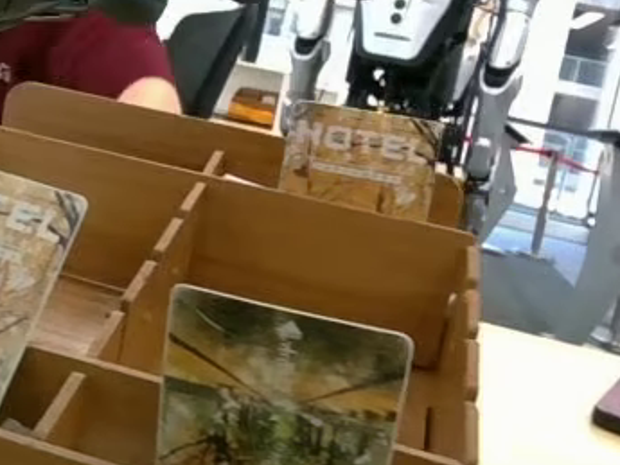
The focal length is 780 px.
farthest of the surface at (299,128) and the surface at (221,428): The surface at (299,128)
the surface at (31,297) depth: 16 centimetres
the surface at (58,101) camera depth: 25 centimetres
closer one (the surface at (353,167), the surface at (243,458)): The surface at (243,458)
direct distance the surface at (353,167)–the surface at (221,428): 10 centimetres
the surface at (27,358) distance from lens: 16 centimetres
